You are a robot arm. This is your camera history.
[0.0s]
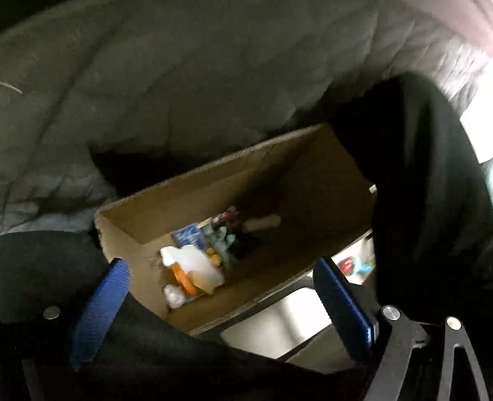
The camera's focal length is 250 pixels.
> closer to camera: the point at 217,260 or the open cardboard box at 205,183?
open cardboard box at 205,183
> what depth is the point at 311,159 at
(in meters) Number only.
0.439
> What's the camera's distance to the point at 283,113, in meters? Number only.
0.263
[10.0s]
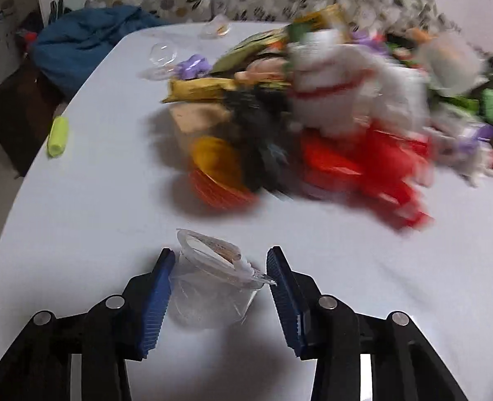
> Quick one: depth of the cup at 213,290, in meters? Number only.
0.121
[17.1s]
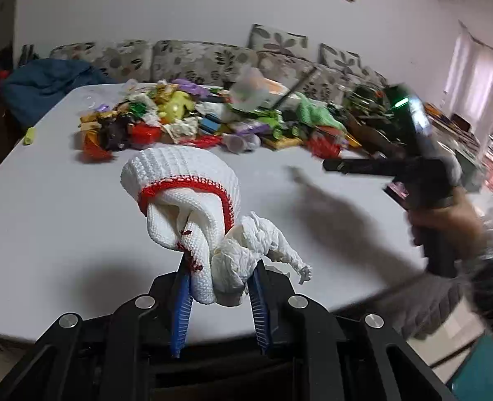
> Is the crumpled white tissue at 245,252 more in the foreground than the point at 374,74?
yes
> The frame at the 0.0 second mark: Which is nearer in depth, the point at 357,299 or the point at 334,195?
point at 357,299
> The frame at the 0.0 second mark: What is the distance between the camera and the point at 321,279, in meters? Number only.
0.108
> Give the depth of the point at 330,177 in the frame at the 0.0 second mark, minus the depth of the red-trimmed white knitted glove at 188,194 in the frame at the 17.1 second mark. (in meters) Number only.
0.306
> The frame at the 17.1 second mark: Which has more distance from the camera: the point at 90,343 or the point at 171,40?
point at 171,40
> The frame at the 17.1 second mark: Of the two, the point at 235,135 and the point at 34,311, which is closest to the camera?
point at 34,311
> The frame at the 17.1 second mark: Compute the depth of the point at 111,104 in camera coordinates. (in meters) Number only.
0.517
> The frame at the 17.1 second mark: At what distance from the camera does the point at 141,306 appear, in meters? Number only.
0.077
